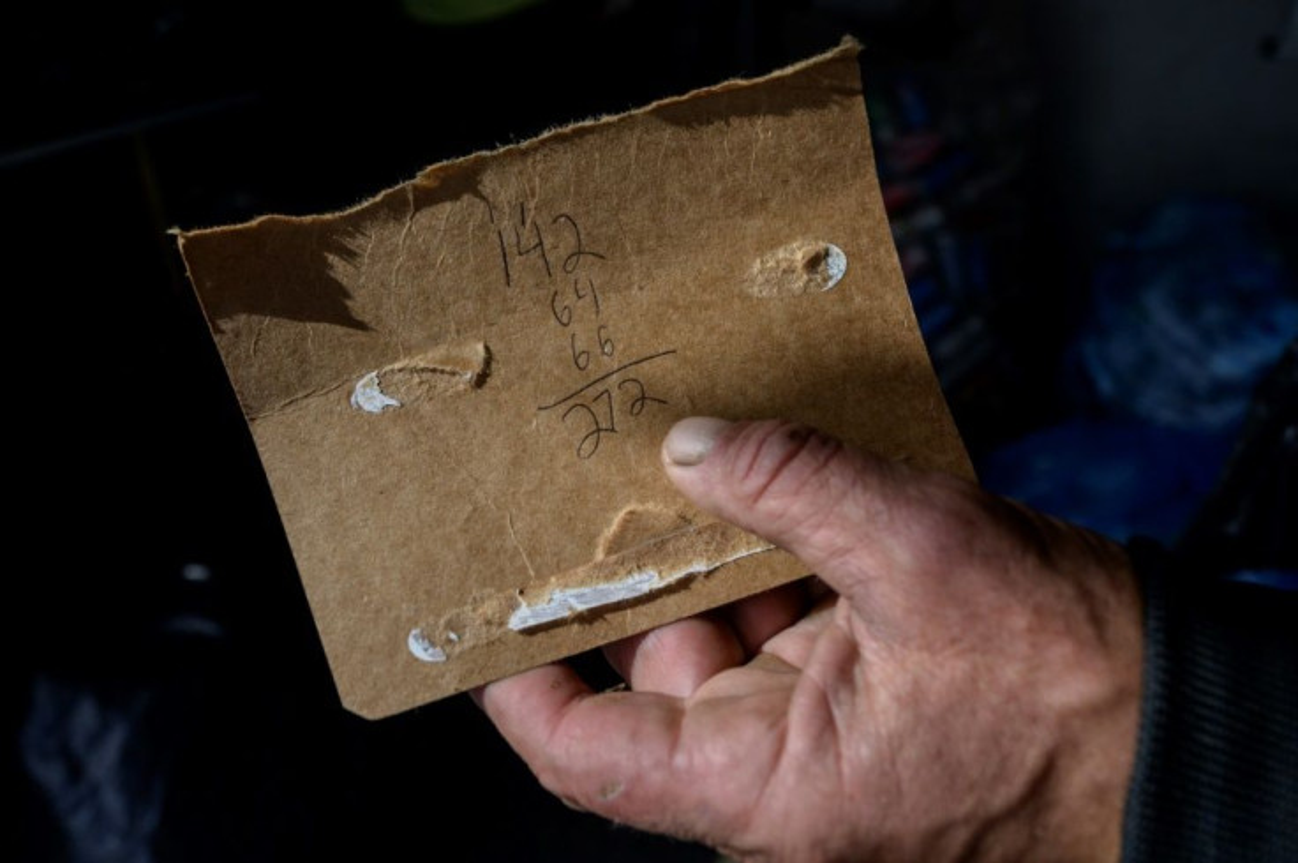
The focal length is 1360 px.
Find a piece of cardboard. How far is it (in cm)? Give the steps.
Position in the image: (561, 371)
Opposite edges: (286, 519), (879, 202)
Span in the image = √((879 − 286)² + (519 − 202)²) = 672 px
Real span ≈ 14.5 cm
Depth = focal length × real span / span in the image = 1360 × 14.5 / 672 = 29.3 cm
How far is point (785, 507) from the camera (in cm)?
27.3
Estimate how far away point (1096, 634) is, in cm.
26.9
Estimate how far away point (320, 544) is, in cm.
29.5
